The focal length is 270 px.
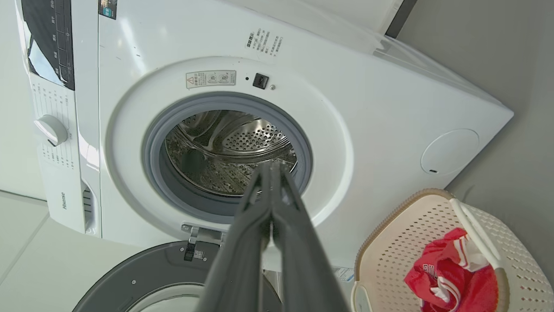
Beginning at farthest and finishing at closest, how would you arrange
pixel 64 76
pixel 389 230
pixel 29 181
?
pixel 29 181 > pixel 389 230 > pixel 64 76

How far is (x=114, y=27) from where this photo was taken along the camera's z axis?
0.366 metres

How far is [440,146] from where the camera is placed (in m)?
0.525

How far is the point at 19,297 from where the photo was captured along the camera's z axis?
0.930m

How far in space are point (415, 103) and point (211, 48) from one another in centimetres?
34.8

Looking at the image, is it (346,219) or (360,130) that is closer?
(360,130)

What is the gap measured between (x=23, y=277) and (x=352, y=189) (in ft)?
4.247

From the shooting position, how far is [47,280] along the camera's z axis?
100.8 centimetres

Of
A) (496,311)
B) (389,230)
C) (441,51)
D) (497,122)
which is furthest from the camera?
(441,51)

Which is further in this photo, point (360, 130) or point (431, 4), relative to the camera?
point (431, 4)

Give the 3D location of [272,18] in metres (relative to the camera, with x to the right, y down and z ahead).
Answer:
(-0.006, -0.193, 0.372)

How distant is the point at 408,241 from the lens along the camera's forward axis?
59.9cm

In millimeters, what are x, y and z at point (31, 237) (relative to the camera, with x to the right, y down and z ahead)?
(-1082, 358, 1103)

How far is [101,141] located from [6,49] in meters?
0.792

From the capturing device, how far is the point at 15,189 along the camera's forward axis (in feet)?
3.980

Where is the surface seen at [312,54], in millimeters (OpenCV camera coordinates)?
(51, -152, 403)

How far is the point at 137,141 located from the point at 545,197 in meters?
0.723

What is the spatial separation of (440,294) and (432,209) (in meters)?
0.157

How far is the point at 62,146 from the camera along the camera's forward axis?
488 mm

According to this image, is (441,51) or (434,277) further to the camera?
(441,51)

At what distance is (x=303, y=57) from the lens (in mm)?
405

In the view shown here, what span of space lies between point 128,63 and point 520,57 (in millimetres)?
734

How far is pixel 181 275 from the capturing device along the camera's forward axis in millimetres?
585
